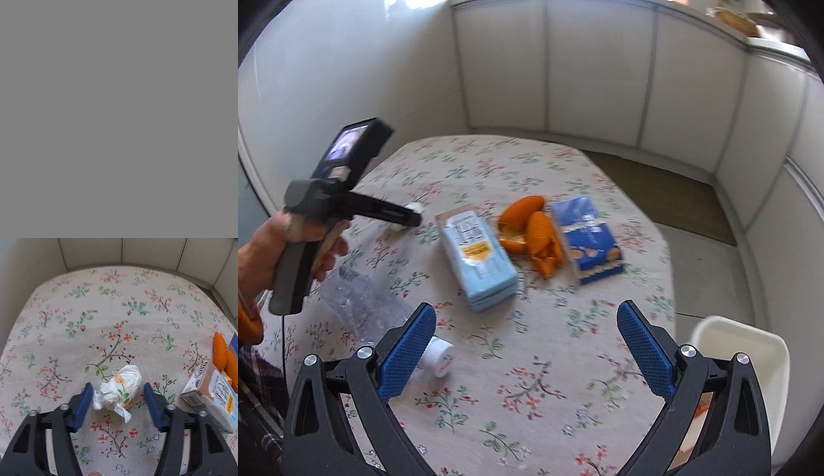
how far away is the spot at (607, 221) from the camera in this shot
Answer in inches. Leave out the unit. 11.1
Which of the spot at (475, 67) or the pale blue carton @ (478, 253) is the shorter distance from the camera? pale blue carton @ (478, 253)
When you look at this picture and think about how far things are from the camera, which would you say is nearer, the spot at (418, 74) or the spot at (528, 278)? spot at (528, 278)
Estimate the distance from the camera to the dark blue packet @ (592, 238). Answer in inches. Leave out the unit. 9.4
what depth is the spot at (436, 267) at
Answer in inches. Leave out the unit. 9.7
